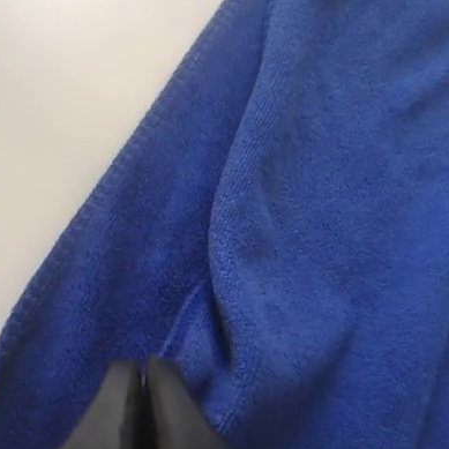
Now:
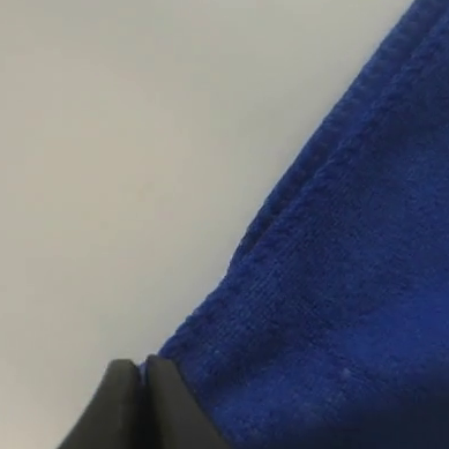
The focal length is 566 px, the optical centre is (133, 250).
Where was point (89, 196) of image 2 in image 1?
out of view
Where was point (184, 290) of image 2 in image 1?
out of view
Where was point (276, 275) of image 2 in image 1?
[28, 376]
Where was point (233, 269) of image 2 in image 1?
out of view
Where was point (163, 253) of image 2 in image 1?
out of view
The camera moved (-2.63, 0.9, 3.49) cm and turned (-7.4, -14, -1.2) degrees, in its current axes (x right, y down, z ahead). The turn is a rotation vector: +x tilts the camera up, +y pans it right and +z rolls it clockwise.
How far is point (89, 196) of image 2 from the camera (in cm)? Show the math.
Same point in image 1: out of view, so can't triangulate
Estimated depth: about 16.2 cm
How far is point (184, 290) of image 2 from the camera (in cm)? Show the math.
Same point in image 1: out of view, so can't triangulate
Estimated depth: about 15.8 cm
